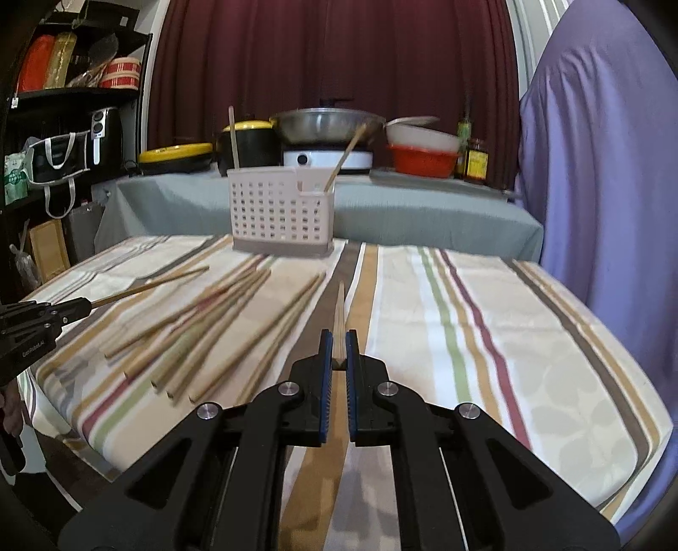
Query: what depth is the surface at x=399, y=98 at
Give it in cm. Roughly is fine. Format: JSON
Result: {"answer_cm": 87}
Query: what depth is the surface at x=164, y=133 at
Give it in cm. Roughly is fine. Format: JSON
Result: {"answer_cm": 97}
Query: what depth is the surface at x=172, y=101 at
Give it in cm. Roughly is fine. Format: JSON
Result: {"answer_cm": 92}
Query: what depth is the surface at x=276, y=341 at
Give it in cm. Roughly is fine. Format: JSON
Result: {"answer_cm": 23}
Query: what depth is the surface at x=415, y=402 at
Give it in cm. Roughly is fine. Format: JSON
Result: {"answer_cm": 7}
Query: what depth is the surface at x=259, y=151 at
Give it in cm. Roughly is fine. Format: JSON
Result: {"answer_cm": 70}
